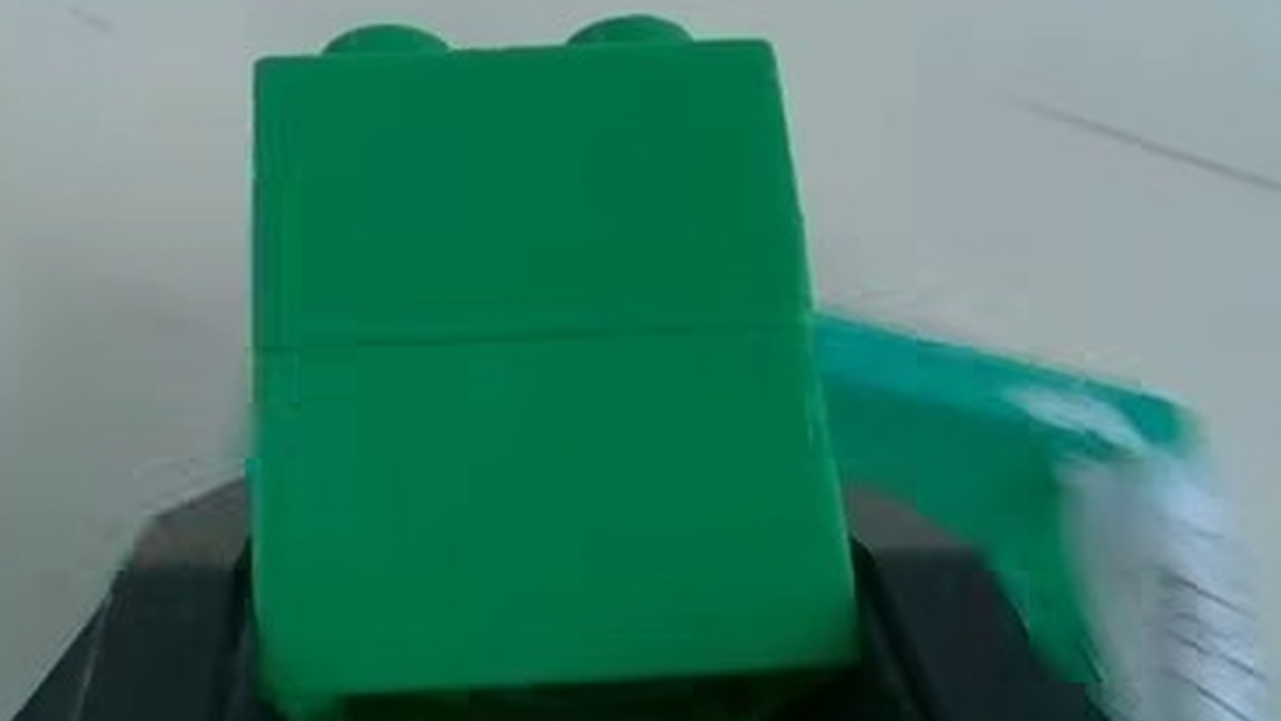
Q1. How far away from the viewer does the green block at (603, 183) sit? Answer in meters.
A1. 0.083 meters.

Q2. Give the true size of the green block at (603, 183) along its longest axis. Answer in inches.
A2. 1.3 inches.

